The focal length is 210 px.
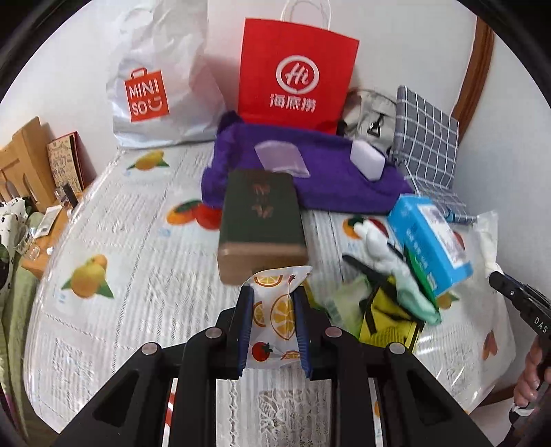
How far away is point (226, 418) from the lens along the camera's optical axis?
13.2cm

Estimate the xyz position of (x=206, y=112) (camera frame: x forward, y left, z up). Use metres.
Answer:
(0.335, 0.125, 0.239)

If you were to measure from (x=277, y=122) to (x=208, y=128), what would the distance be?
148mm

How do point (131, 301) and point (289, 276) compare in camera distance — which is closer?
point (289, 276)

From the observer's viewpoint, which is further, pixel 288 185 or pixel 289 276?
pixel 288 185

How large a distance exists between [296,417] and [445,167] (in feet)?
2.088

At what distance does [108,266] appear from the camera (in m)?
0.200

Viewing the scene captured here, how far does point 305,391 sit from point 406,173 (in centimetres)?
42.9

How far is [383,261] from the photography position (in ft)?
0.761

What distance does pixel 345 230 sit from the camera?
292mm

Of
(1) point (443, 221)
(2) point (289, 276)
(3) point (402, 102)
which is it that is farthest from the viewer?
(3) point (402, 102)

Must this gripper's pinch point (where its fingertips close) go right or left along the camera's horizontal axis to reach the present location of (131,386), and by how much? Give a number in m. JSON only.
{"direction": "left", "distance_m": 0.047}

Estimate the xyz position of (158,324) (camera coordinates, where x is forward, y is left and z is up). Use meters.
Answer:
(0.175, 0.112, -0.085)

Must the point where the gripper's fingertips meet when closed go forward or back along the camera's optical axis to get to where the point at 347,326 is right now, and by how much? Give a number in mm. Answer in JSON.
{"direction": "forward", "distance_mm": 49}

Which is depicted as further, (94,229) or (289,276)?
(94,229)

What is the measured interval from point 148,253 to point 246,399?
192mm

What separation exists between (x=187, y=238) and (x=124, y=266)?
0.088 meters

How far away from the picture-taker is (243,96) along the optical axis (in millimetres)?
361

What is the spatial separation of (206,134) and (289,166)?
0.183m

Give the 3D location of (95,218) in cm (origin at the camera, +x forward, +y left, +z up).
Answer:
(23.7, 26.7, 3.0)

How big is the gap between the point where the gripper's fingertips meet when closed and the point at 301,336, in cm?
4.8

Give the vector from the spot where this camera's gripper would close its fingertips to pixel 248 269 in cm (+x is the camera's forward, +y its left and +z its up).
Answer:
(6.0, 2.1, 0.7)

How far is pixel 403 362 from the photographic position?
53mm

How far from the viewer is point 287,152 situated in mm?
378

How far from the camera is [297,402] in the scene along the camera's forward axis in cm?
15.0

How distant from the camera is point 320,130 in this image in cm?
42.3

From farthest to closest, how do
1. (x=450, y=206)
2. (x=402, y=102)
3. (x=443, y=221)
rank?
(x=450, y=206), (x=402, y=102), (x=443, y=221)
